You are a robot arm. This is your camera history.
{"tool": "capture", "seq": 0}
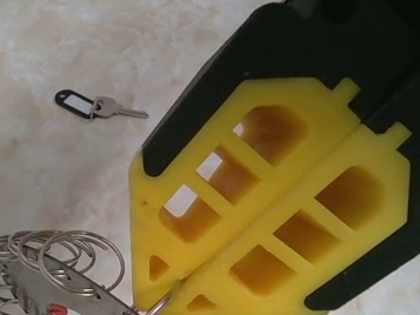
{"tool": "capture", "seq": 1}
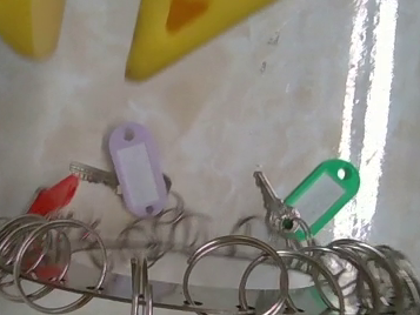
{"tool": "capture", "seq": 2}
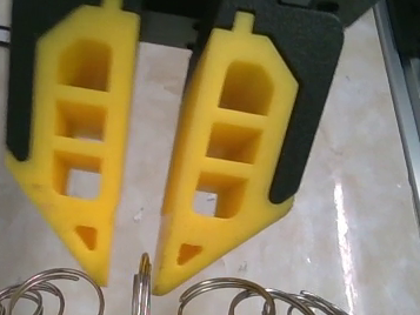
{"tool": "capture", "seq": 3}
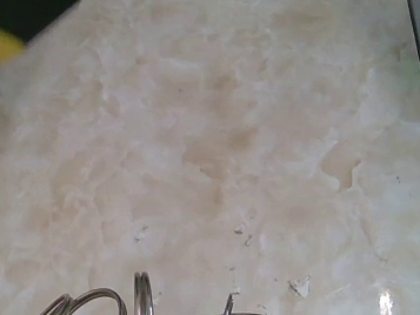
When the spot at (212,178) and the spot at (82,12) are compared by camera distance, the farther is the spot at (82,12).
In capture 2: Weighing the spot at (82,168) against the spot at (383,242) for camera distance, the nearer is the spot at (82,168).
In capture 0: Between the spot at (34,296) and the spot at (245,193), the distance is 7.5 centimetres.
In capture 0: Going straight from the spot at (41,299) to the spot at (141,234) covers 5.1 centimetres.
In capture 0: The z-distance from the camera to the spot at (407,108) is 8.3 centimetres.
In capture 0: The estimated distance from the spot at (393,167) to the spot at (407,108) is 1.0 centimetres.
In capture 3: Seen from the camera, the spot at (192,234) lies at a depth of 33.4 centimetres.
